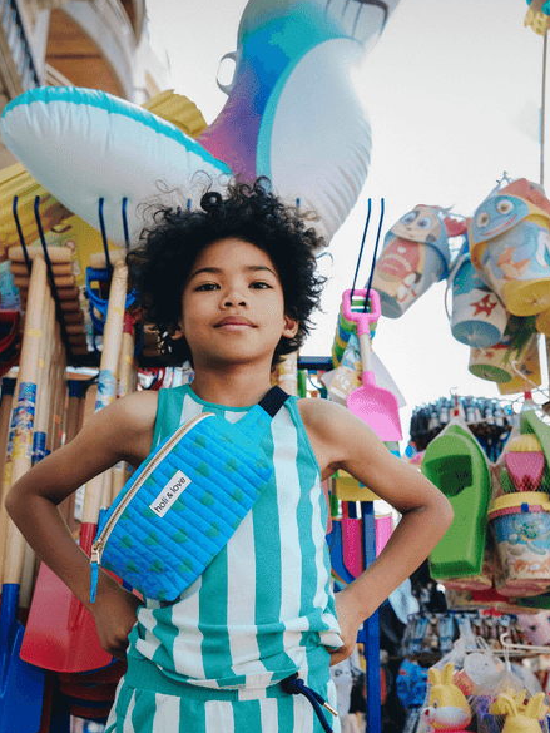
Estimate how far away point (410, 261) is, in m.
2.26
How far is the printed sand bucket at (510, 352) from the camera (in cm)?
221.9
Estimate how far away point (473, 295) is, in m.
2.15
